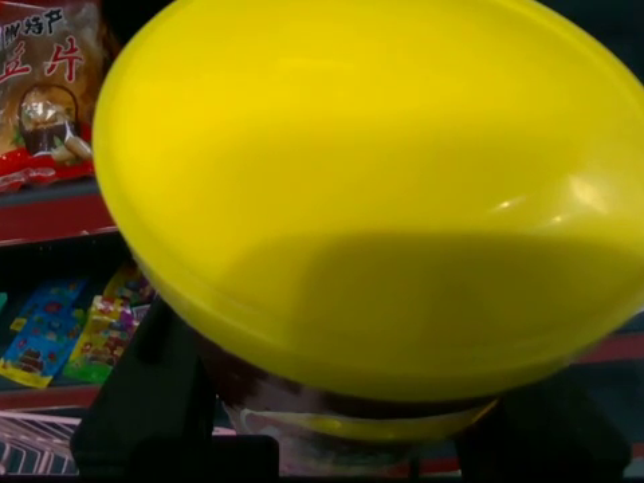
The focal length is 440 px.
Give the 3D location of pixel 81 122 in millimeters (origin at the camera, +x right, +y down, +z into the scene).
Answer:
(-247, -122, 433)

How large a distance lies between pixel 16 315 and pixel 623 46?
107.3cm

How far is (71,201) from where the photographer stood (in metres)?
0.420

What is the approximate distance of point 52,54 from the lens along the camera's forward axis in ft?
1.462

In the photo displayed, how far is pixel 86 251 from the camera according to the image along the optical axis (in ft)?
3.000

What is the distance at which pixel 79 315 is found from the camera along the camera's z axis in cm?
80.3

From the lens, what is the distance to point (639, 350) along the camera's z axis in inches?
28.35

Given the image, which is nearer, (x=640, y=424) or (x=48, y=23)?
(x=48, y=23)

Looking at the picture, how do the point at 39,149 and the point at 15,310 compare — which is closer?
the point at 39,149

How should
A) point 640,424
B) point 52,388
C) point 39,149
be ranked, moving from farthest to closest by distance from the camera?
point 640,424 → point 52,388 → point 39,149

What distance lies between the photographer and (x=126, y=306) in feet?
2.654

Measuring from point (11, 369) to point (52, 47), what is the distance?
588 millimetres

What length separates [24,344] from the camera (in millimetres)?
761

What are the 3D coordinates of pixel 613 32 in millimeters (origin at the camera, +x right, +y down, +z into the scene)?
(323, -231, 509)

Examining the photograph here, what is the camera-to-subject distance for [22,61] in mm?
443

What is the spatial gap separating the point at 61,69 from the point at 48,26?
6.1 cm

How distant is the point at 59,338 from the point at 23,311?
0.125m
